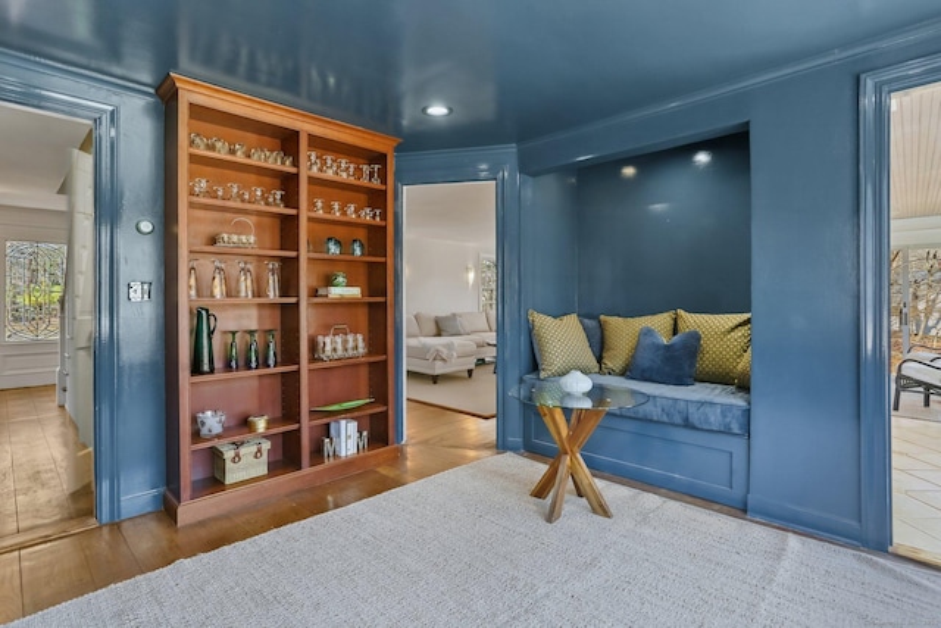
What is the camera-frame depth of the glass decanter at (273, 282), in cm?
313.5
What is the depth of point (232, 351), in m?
3.021
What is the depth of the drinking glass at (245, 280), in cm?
302.9
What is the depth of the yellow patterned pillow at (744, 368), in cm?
304.9
